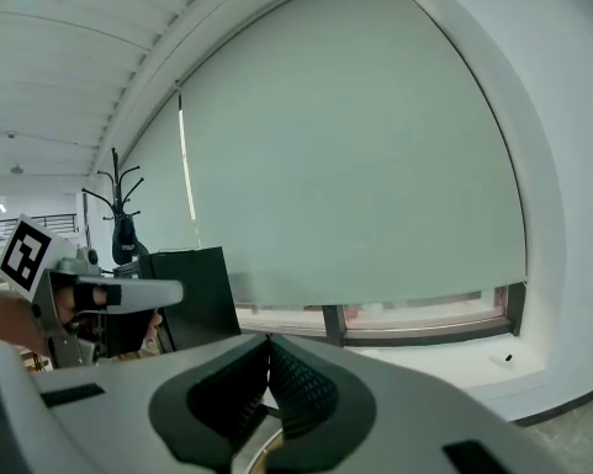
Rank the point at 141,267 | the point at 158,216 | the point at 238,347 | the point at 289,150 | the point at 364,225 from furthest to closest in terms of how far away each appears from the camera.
the point at 158,216 > the point at 289,150 > the point at 364,225 > the point at 141,267 > the point at 238,347

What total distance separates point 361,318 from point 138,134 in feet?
9.397

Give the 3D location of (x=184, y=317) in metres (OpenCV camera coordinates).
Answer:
(-0.411, 0.298, 0.581)

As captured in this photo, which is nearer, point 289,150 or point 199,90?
point 289,150

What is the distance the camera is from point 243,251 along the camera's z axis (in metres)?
1.042

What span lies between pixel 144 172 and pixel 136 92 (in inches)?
32.74

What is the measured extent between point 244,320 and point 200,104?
172.2 centimetres

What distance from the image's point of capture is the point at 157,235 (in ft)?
4.944

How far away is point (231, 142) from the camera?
101.6cm

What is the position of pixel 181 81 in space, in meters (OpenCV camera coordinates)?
(-0.959, -1.394, 1.192)

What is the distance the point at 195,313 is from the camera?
2.074ft

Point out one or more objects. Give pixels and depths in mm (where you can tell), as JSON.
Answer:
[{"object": "coat stand", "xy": [121, 197], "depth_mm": 813}, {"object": "blinded window", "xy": [372, 155]}]

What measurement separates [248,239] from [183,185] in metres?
0.760

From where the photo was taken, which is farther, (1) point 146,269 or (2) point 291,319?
(2) point 291,319

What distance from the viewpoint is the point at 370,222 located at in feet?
2.456

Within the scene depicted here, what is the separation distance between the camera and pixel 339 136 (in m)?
0.763

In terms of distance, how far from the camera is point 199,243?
121.8cm

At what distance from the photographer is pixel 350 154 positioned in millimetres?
755
